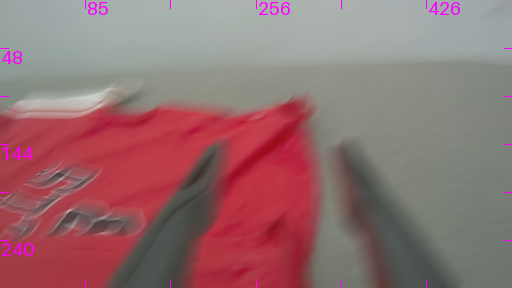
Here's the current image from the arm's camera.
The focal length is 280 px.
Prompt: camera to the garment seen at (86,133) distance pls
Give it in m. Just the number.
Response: 0.327

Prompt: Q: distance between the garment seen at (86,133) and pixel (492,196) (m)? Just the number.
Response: 0.407

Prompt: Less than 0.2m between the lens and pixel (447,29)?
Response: no

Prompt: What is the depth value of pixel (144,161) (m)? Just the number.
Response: 0.287

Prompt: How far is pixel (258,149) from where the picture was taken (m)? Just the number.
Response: 0.255

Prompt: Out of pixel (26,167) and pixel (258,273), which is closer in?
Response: pixel (258,273)

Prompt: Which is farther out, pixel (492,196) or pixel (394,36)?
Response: pixel (394,36)

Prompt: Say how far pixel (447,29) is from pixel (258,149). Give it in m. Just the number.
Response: 0.500

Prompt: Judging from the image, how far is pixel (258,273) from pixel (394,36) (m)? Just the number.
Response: 0.531

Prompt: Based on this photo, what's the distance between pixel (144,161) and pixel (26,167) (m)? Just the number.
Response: 0.132

